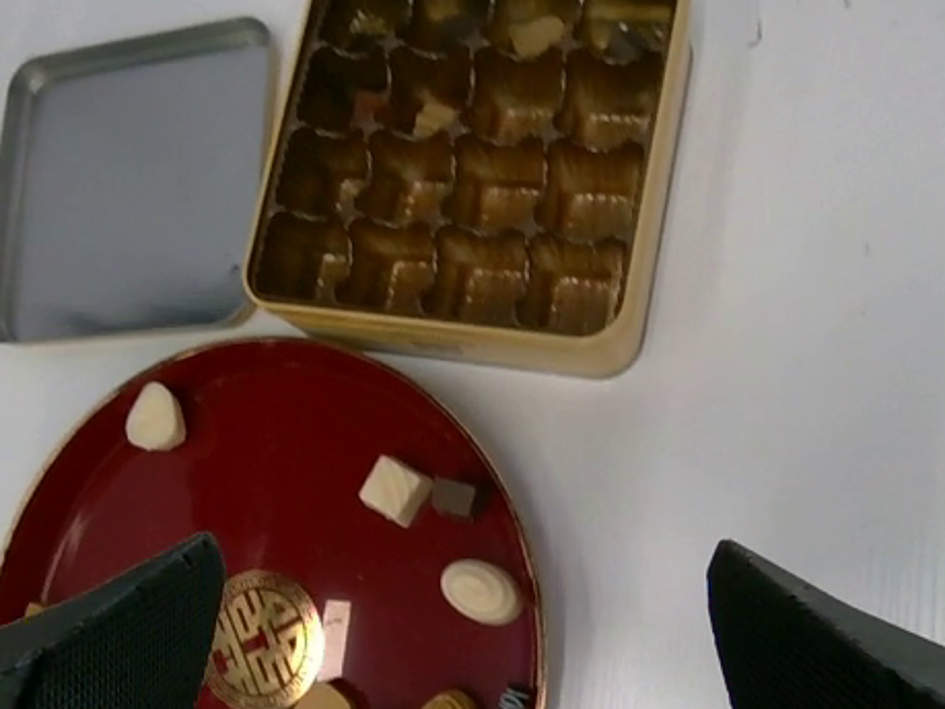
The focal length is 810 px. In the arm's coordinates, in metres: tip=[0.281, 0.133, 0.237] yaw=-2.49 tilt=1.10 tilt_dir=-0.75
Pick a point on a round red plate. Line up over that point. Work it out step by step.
Round red plate: pixel (293, 419)
Going straight down, the gripper lands at: (620, 594)
Offset right in the picture ≈ -0.164 m
Offset up in the picture ≈ 0.089 m
Picture right, in the arm's axes = (cos(yaw), sin(yaw)) = (cos(-2.49), sin(-2.49)) = (-0.795, -0.606)
Picture up, in the arm's axes = (-sin(yaw), cos(yaw)) = (0.606, -0.795)
Move = offset right × picture right + offset up × picture up = -0.164 × (-0.795, -0.606) + 0.089 × (0.606, -0.795) = (0.184, 0.029) m
Goal = tip + move = (0.281, 0.133) + (0.184, 0.029) = (0.465, 0.162) m
Length of the move = √(0.184² + 0.029²) = 0.186 m
Lined up to begin with (within 0.02 m)? 0.186 ≥ 0.02, so no
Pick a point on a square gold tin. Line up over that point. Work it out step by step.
Square gold tin: pixel (466, 182)
Going straight down, the gripper lands at: (620, 594)
Offset right in the picture ≈ -0.063 m
Offset up in the picture ≈ 0.191 m
Picture right, in the arm's axes = (cos(yaw), sin(yaw)) = (cos(-2.49), sin(-2.49)) = (-0.795, -0.606)
Picture up, in the arm's axes = (-sin(yaw), cos(yaw)) = (0.606, -0.795)
Move = offset right × picture right + offset up × picture up = -0.063 × (-0.795, -0.606) + 0.191 × (0.606, -0.795) = (0.166, -0.114) m
Goal = tip + move = (0.281, 0.133) + (0.166, -0.114) = (0.447, 0.019) m
Length of the move = √(0.166² + (-0.114)²) = 0.201 m
Lined up to begin with (within 0.02 m)? 0.201 ≥ 0.02, so no
